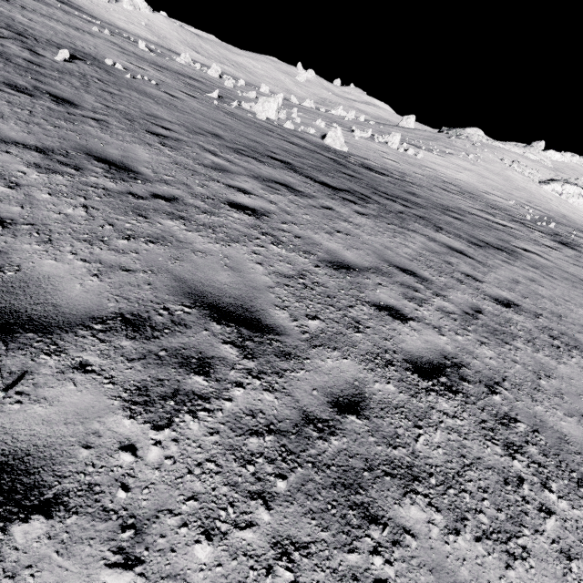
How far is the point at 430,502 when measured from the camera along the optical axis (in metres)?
2.11

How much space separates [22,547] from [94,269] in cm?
217

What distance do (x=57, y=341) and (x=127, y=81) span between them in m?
15.0

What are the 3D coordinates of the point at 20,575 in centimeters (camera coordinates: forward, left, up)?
(123, 114, -119)

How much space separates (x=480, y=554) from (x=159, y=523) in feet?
6.75

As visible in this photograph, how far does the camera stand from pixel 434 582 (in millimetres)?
1718

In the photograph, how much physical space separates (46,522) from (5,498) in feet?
0.76

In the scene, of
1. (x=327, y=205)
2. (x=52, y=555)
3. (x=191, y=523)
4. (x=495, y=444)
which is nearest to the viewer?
(x=52, y=555)

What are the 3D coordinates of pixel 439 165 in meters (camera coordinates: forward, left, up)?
(31.88, -16.19, 13.80)

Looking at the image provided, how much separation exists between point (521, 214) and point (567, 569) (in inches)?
1146

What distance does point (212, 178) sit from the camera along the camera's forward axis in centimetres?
621

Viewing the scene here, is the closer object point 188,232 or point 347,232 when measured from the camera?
point 188,232

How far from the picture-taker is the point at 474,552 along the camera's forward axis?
193 cm

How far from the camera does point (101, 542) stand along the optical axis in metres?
1.38

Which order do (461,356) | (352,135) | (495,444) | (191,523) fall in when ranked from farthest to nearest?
(352,135) → (461,356) → (495,444) → (191,523)

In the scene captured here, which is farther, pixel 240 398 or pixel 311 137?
pixel 311 137

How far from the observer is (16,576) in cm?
122

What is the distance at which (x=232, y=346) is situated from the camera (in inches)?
104

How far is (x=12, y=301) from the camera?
2.24m

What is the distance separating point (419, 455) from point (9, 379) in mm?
2974

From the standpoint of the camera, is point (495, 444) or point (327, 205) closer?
point (495, 444)

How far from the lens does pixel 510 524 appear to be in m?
2.18

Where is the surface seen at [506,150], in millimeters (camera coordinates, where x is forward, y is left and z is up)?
(54938, -40602, 26525)
